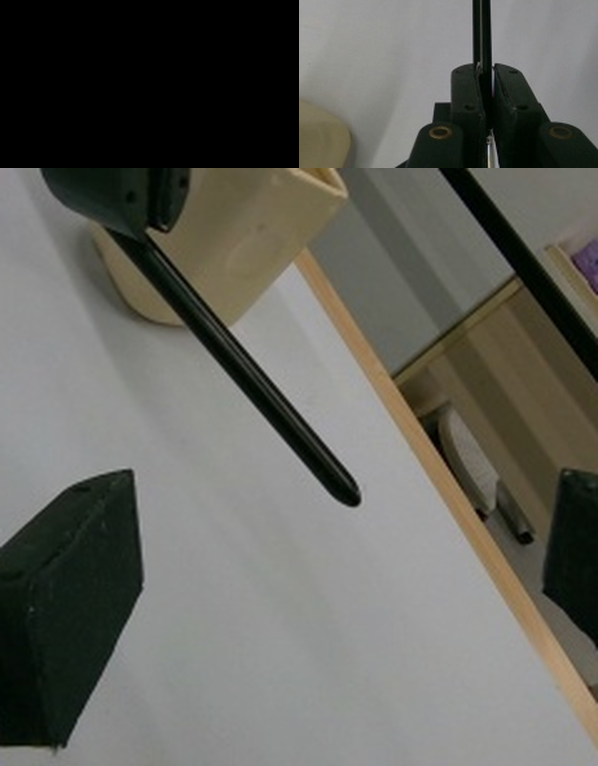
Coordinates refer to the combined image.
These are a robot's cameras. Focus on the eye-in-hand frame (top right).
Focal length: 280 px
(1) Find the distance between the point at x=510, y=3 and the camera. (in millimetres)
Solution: 216 millimetres
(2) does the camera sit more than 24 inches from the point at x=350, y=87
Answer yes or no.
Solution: no
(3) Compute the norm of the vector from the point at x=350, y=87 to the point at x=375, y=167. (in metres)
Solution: 0.07 metres
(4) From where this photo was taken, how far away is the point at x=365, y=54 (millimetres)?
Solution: 242 millimetres
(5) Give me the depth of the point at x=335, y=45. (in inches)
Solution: 10 inches
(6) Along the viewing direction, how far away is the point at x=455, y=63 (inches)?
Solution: 9 inches
